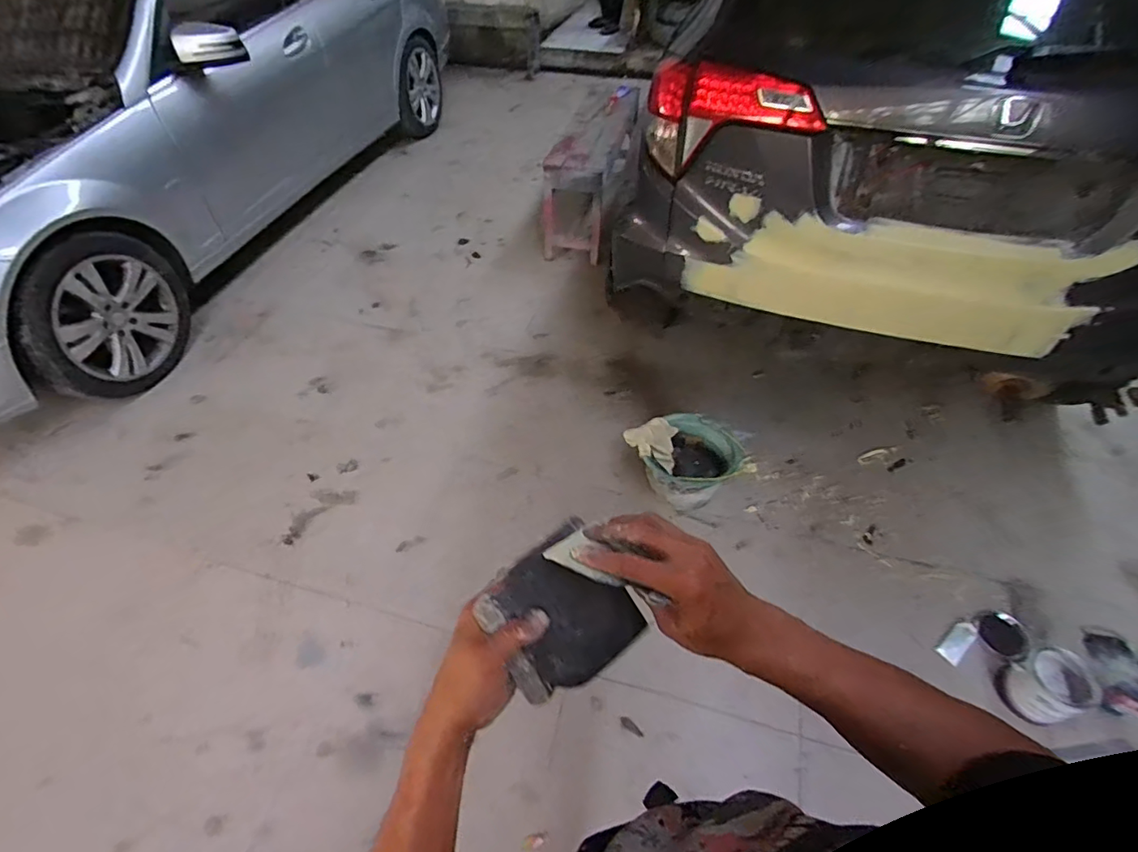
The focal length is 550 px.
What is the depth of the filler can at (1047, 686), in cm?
134.2
